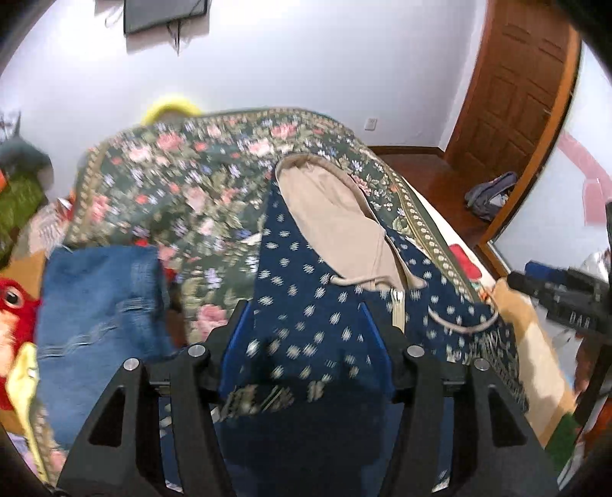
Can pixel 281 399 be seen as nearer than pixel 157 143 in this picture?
Yes

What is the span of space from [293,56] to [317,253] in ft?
3.887

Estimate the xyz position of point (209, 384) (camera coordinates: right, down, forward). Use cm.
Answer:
(-3.2, 4.5, 6.3)

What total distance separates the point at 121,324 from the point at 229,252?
0.544 ft

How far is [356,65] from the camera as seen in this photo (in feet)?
3.438

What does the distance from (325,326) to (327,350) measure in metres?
0.026

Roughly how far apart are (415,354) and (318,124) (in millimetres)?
567

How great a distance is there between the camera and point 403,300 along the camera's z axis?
233 millimetres

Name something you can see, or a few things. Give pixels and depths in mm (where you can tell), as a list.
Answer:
- door (513, 88)
- floral bedspread (184, 184): 365 mm
- red plush toy (12, 306)
- bag (493, 195): 1091 mm

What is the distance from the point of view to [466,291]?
0.299 metres

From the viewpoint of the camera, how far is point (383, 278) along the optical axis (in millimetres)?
250

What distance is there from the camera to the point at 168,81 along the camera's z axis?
0.767 metres

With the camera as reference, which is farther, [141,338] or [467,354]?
[467,354]

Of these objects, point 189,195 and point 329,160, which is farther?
point 329,160

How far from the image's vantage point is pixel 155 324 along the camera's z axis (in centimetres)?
18.0

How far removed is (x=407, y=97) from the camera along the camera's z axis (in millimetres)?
1308

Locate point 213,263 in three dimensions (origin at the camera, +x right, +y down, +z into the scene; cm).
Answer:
(-12.1, 2.2, 28.7)

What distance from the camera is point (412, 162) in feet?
5.304
